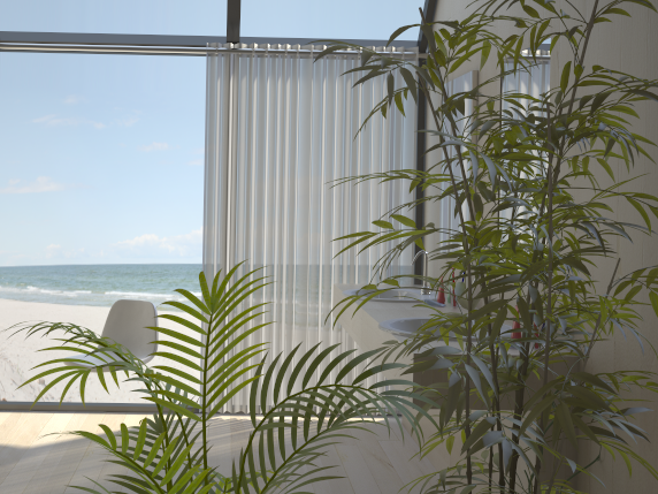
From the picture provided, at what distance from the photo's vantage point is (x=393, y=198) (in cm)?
581

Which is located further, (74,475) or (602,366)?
(74,475)

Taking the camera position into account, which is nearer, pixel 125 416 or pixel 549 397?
pixel 549 397

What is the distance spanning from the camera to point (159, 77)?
1579 cm

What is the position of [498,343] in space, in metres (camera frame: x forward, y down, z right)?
(2.24, 0.21, 0.36)

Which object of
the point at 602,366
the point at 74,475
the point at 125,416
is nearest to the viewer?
the point at 602,366

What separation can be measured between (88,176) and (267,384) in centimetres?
1411

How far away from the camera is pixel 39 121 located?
50.7ft

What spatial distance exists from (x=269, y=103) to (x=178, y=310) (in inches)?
420

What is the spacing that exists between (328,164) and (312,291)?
2.38 ft

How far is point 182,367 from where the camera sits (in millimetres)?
16080

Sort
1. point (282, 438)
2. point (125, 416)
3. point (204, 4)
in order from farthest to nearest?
point (204, 4) > point (125, 416) > point (282, 438)

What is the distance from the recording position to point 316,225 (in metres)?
5.72

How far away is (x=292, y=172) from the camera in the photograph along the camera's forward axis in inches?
225

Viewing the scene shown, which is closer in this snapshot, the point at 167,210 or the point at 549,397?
the point at 549,397

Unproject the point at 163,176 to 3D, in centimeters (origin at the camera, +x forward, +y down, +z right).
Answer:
(1588, -111, -260)

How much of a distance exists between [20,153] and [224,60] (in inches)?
419

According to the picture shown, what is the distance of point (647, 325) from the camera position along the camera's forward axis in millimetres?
2827

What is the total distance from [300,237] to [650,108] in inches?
123

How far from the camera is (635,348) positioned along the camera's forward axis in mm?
2903

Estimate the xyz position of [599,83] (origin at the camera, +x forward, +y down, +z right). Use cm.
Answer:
(191, -30, 50)

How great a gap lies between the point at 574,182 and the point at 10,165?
1331 centimetres

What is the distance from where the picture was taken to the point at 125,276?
52.2 ft
